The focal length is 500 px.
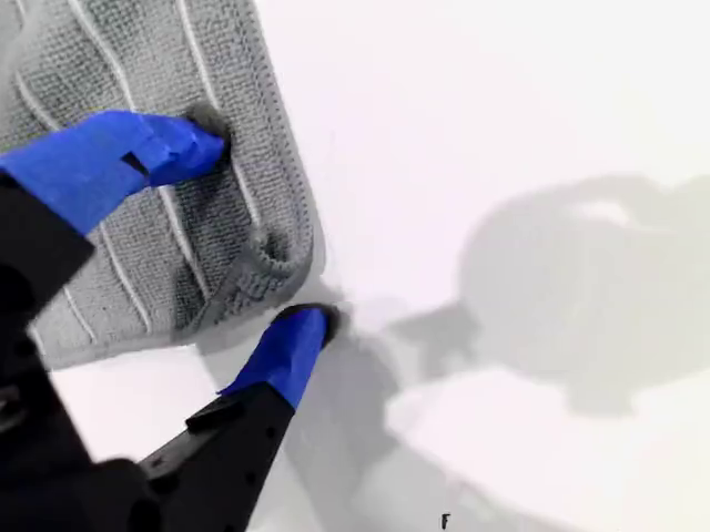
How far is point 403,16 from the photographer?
109 millimetres

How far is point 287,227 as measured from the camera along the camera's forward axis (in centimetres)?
12.8

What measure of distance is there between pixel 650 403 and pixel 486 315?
0.045 metres

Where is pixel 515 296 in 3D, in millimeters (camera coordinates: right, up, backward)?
(38, -8, -123)

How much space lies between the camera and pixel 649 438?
0.412 ft

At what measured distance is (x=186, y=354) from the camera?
152 millimetres

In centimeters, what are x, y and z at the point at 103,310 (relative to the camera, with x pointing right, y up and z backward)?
(-7.5, -1.3, -14.9)

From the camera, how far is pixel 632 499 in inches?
5.18

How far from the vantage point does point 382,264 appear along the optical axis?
0.128 meters

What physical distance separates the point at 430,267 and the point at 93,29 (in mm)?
98

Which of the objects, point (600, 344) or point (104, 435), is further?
point (104, 435)

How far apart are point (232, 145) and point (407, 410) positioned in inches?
3.33

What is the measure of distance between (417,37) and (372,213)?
0.041m

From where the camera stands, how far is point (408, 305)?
13.0 centimetres

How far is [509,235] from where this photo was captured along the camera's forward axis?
11.9cm

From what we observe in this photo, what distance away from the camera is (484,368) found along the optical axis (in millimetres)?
131

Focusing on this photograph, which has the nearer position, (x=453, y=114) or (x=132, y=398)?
(x=453, y=114)

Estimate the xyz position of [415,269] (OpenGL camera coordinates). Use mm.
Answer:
(14, -1, -127)

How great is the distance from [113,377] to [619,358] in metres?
0.147

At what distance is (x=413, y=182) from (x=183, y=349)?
0.086 m
